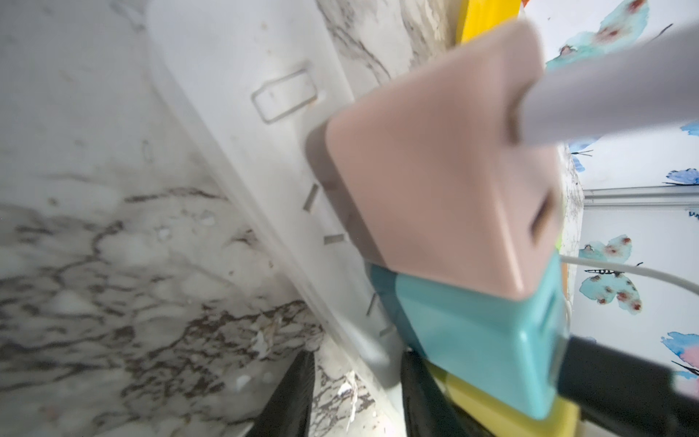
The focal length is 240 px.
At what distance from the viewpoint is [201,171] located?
7.2 centimetres

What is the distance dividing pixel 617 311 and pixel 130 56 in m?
0.801

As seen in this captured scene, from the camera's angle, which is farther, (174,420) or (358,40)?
(358,40)

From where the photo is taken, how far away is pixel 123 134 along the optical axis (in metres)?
0.061

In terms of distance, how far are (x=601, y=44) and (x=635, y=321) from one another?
52.2 centimetres

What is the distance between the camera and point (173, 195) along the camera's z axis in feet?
0.224

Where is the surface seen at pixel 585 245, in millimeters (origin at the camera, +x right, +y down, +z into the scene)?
(545, 49, 573)

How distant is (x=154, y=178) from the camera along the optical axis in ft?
0.214

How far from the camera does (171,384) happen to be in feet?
0.230

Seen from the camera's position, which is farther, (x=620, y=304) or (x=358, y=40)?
(x=620, y=304)

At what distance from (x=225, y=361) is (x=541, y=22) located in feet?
1.385

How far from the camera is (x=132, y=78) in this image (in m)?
0.061

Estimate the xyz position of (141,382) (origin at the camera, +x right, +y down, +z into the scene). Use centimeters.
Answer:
(-5.7, 4.0, 6.6)

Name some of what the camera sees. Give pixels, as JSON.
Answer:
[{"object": "white plastic power strip", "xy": [264, 94]}]

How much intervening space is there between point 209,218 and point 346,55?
0.082 m

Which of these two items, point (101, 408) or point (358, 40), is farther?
point (358, 40)

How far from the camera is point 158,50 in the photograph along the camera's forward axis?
2.50 inches

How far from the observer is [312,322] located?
0.099 meters
